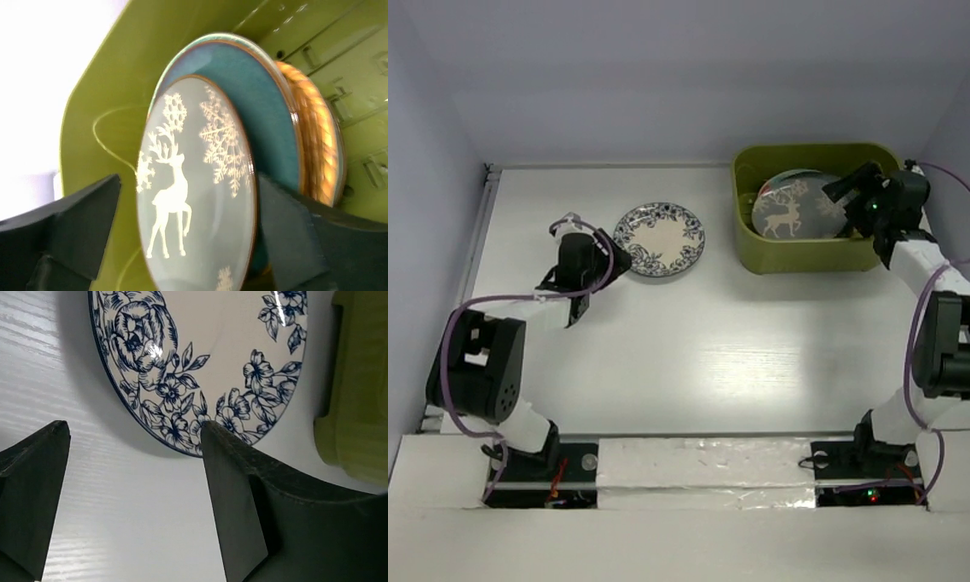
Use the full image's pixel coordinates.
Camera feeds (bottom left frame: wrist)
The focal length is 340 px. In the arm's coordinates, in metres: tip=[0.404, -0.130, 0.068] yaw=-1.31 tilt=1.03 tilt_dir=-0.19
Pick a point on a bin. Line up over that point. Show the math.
Bin: at (375, 394)
Going straight down, the gripper lands at: (77, 418)
Gap right in the picture ≈ 0.277 m
Gap up in the picture ≈ 0.010 m
Picture right, in the arm's axes = (cos(yaw), sin(yaw)) = (cos(-1.31), sin(-1.31)) = (0.258, -0.966)
Picture up, in the arm's axes = (-sin(yaw), cos(yaw)) = (0.966, 0.258)
Move = gap right * picture right + gap up * picture up = 0.277 * (0.258, -0.966) + 0.010 * (0.966, 0.258) = (0.081, -0.265) m
New position = tip + move = (0.404, -0.130) + (0.081, -0.265) = (0.485, -0.395) m
Length of the move = sqrt(0.081^2 + (-0.265)^2) = 0.277 m
Lined up before the move (within 0.02 m)? 0.277 >= 0.02, so no
